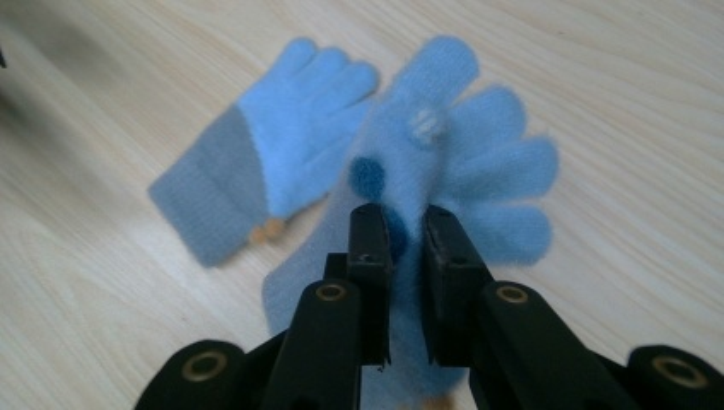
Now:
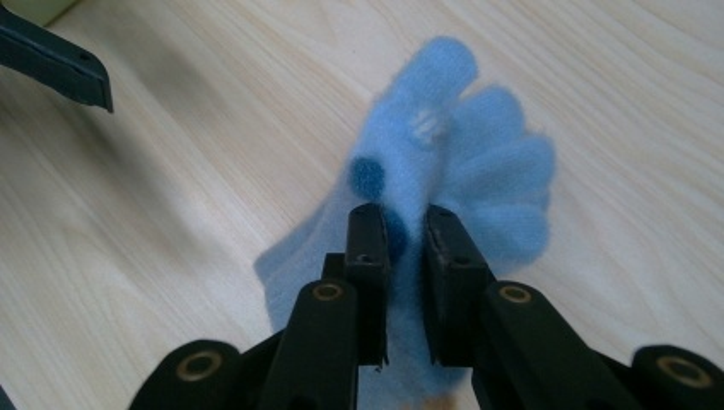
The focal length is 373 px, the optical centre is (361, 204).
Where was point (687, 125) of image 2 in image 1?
[491, 53]
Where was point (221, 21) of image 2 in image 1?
out of view
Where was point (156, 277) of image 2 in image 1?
[66, 218]
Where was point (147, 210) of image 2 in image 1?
[55, 163]
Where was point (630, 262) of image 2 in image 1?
hidden
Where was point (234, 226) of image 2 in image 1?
[134, 167]
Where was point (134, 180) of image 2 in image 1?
[41, 139]
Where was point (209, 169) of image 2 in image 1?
[109, 123]
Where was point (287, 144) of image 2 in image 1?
[177, 96]
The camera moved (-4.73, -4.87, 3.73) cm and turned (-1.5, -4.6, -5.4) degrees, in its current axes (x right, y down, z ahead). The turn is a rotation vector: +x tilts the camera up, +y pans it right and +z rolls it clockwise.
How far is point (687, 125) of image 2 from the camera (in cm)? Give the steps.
Same point in image 1: (491, 53)
Lens distortion: small
With the camera's turn undone = (491, 53) rotated by (1.5, 4.6, 5.4) degrees = (542, 51)
Shift in x = 542 - 687 = -145 px
Pixels from centre = 542 - 361 = 181 px
Depth = (focal length * move right - pixels from centre * move ahead) / shift = (373 * (-4.73) - 181 * 3.73) / (-145) = (-1764.29 - 675.13) / (-145) = -2439.42 / (-145) = 16.8 cm
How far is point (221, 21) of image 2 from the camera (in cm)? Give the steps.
Same point in image 1: out of view, so can't triangulate
Estimated depth ~ 20.5 cm
